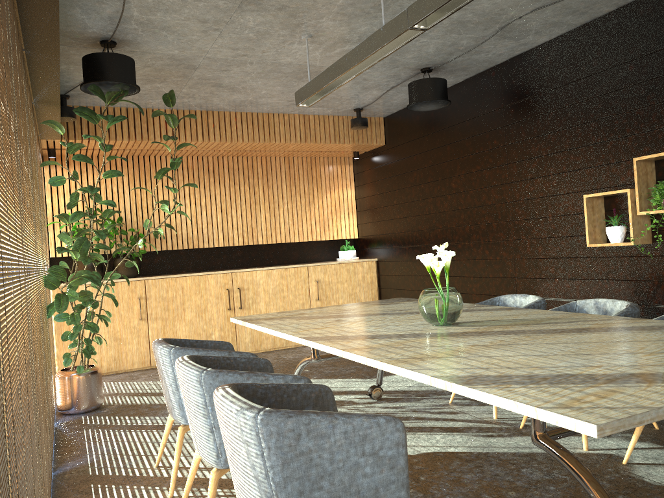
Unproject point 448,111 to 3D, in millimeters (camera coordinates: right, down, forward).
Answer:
(1536, -1809, 7586)

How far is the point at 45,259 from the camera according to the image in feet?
20.6

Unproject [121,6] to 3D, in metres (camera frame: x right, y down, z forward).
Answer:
(-1.65, -1.90, 4.52)

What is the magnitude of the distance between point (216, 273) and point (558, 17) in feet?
18.0

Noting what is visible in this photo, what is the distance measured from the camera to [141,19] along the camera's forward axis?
477 centimetres

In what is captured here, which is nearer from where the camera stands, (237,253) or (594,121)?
(594,121)

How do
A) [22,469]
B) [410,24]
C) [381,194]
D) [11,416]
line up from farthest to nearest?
[381,194]
[410,24]
[22,469]
[11,416]

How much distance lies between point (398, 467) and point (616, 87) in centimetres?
455

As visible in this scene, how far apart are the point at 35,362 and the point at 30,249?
0.68 metres

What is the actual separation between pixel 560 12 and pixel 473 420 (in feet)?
12.2

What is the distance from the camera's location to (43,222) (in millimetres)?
6316

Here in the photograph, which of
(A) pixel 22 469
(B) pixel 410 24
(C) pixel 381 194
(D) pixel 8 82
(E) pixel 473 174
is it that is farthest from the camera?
(C) pixel 381 194

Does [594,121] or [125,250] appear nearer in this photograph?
[594,121]

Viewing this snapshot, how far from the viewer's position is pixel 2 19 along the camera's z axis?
2.41 m

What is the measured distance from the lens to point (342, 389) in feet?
19.8

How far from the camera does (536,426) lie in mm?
2481

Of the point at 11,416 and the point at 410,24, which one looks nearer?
the point at 11,416

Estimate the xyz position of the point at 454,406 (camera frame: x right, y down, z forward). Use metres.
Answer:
(1.09, 1.41, 5.15)

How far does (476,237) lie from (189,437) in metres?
4.23

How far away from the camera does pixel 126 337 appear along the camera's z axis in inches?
309

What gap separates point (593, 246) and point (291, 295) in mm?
4728

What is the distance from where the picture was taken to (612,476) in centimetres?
344

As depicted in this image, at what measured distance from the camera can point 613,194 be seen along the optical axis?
519 cm
